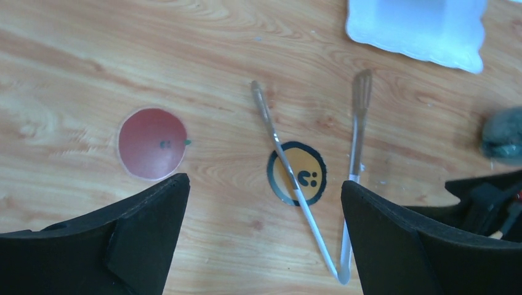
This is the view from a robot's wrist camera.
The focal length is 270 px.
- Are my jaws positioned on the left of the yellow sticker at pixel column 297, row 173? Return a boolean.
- true
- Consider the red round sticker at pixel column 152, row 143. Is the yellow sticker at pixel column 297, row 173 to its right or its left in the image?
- right
